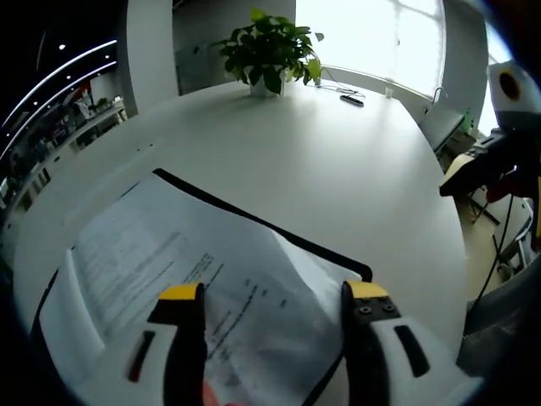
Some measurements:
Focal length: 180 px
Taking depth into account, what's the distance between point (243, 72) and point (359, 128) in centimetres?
roughly 41 centimetres

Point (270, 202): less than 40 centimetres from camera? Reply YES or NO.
YES

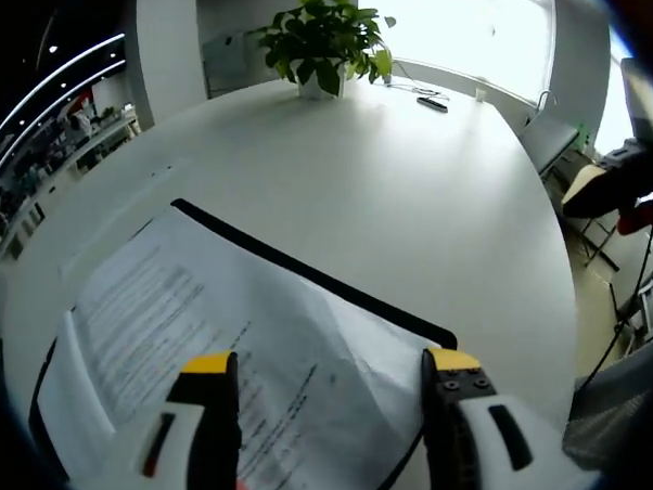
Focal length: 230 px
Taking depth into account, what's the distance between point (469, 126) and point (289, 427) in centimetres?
roughly 68 centimetres

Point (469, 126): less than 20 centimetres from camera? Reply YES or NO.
NO

